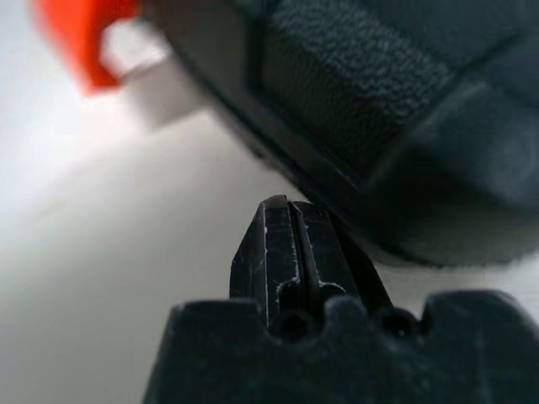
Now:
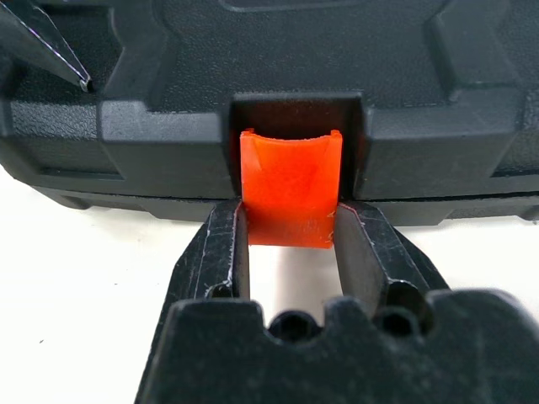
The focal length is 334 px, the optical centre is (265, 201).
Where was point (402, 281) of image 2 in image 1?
on the gripper
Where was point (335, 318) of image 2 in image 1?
on the gripper
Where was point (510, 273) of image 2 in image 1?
out of view
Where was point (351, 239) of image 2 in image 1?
moved
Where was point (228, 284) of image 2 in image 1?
on the gripper
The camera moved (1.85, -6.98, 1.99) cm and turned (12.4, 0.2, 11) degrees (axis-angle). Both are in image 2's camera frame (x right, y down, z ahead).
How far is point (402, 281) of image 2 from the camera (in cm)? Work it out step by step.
Same point in image 1: it moves with the camera, so can't triangulate
Estimated depth ≈ 6.5 cm
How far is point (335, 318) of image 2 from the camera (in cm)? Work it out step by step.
Same point in image 1: it moves with the camera, so can't triangulate
Estimated depth ≈ 5.6 cm
